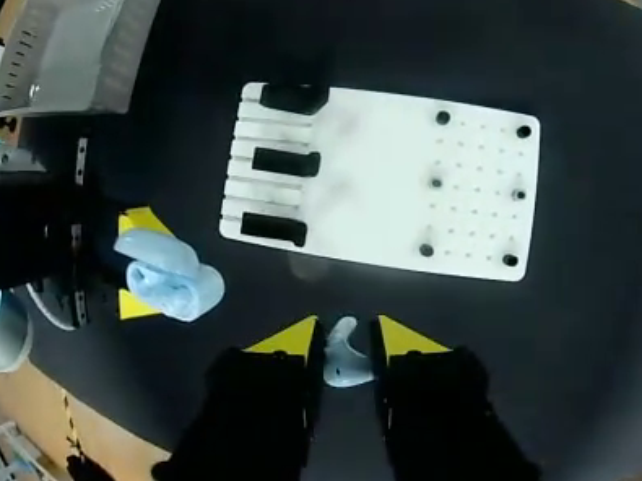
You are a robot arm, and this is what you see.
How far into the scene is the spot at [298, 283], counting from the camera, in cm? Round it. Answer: 33 cm
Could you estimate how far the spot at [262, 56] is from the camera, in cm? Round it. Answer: 32 cm
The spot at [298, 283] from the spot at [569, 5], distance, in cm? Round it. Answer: 43 cm
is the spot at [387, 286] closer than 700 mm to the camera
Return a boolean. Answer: True
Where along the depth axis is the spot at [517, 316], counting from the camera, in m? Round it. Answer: 0.29 m
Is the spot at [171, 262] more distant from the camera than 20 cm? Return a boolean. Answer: False
